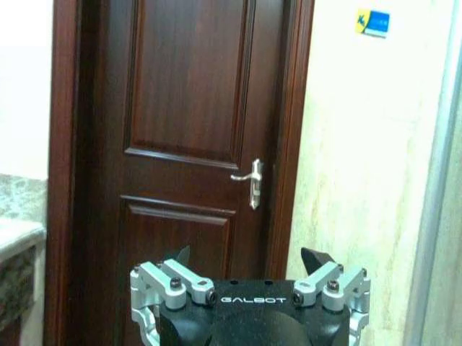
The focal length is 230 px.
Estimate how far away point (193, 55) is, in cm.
86.1
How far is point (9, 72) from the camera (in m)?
0.743
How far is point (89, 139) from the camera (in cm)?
82.9
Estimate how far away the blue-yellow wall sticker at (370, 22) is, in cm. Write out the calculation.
Physical span: about 11.5 cm
Edge pixels: (355, 20), (387, 25)
Span in the image = sqrt((387 - 355)^2 + (25 - 20)^2) = 32 px
Distance = focal length * physical span / span in the image = 230 * 11.5 / 32 = 82.7 cm
